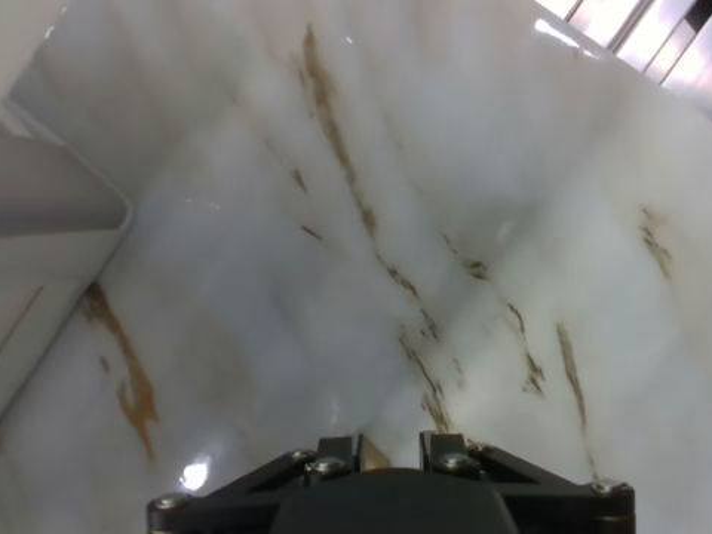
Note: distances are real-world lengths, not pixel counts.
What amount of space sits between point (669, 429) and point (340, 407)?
14.7 centimetres

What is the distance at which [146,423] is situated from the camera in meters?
0.330

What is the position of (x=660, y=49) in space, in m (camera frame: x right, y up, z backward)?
(0.129, 0.092, -0.276)

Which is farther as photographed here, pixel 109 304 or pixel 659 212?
pixel 109 304

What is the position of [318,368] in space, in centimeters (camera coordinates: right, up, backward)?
(-1.7, -4.7, -31.3)

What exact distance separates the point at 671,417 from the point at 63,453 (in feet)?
0.937

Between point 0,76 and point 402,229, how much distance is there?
0.162 metres

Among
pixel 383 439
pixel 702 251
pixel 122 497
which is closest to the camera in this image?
pixel 702 251

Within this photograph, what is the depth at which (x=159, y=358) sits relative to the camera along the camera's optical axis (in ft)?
1.070

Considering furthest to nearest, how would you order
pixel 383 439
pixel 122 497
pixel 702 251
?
1. pixel 122 497
2. pixel 383 439
3. pixel 702 251

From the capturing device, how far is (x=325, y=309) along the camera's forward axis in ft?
1.017

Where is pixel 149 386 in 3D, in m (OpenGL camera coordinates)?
(-0.098, -0.057, -0.328)

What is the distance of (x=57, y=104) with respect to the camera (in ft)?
1.061

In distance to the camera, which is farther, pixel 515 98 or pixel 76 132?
pixel 76 132

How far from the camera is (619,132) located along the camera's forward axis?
280 millimetres

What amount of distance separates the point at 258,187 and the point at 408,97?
0.261 ft

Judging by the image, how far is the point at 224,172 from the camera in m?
0.313

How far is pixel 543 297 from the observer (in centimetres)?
29.2

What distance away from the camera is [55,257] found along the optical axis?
0.931ft

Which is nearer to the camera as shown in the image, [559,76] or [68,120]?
[559,76]

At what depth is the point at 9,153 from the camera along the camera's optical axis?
265 millimetres

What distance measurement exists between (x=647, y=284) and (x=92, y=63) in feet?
0.884

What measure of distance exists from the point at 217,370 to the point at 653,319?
0.654 feet
